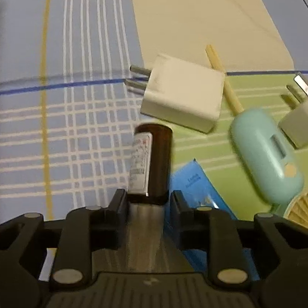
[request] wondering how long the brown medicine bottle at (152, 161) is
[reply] Roughly 4.5 centimeters.
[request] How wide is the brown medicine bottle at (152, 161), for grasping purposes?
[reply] Maybe 2.2 centimeters.
